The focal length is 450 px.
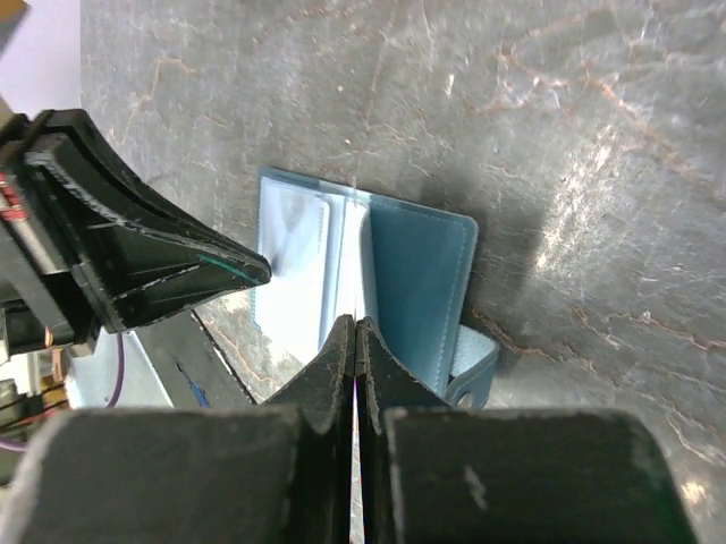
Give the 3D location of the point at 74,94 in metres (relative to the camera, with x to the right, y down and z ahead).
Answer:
(-0.423, -0.265, 0.649)

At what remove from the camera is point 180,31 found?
0.339 m

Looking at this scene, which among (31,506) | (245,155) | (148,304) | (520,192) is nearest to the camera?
(31,506)

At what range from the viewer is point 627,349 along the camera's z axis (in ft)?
0.445

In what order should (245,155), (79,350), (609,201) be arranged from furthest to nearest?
1. (245,155)
2. (79,350)
3. (609,201)

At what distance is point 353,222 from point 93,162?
0.393 ft

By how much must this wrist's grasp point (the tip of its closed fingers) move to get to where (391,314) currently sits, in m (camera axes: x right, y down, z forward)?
(0.016, 0.001, 0.049)

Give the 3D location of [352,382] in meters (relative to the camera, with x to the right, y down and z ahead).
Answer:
(-0.002, 0.023, 0.093)

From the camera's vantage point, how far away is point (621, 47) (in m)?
0.128

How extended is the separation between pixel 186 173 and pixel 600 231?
1.044 ft

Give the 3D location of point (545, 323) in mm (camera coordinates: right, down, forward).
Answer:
(64, 17, 154)

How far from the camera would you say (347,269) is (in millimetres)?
215

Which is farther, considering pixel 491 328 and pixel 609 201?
pixel 491 328

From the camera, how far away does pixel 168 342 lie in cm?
42.8

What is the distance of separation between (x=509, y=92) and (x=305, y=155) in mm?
121

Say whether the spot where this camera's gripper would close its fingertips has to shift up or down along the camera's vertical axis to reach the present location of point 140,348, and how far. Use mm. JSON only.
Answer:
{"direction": "down", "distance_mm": 67}

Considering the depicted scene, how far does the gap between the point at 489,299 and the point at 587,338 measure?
0.037 meters

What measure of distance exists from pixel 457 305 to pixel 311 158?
117 mm

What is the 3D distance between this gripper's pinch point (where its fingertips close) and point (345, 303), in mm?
71

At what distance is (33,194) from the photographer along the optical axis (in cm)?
17.2

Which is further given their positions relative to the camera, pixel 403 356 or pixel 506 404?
pixel 403 356

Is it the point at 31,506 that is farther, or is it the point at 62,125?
the point at 62,125

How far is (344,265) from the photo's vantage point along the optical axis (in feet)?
0.709

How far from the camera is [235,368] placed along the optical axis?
0.335 m

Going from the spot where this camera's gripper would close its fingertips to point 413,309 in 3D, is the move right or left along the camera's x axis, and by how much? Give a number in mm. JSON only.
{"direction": "right", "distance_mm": 24}

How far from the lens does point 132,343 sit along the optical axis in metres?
0.517
